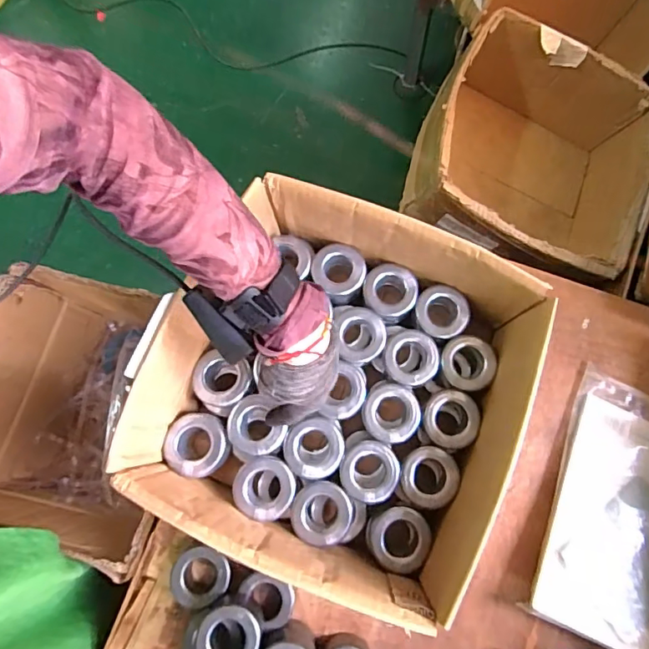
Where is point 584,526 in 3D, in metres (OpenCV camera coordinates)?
(0.291, 0.224, 0.544)

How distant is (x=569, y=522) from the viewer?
54.6 centimetres

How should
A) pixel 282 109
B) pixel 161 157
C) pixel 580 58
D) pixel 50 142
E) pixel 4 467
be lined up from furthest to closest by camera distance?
pixel 282 109, pixel 4 467, pixel 580 58, pixel 161 157, pixel 50 142

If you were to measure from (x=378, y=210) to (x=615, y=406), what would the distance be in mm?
386

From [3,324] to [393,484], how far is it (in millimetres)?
553

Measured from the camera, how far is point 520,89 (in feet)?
2.68

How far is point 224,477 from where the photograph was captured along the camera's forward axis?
0.59m

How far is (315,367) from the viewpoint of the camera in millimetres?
405

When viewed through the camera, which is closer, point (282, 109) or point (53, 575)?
point (53, 575)

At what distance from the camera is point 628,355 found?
1.979 ft

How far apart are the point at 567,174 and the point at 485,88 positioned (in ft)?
0.70

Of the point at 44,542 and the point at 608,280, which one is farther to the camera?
the point at 608,280

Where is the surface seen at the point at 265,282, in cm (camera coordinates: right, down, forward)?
(-4.2, -3.2, 36.3)

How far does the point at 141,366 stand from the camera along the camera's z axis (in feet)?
1.48

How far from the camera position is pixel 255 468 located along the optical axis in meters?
0.52

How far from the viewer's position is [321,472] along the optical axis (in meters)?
0.52

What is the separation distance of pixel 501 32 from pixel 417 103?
706mm

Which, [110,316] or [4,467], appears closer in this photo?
[4,467]

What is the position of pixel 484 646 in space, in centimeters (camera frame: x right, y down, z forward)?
(18.0, 35.4, 55.8)

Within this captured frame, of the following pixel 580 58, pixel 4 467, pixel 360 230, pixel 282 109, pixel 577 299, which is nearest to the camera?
pixel 360 230

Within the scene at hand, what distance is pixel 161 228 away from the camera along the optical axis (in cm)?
32.7

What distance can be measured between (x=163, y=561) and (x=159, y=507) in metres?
0.20

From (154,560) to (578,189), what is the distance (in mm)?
853
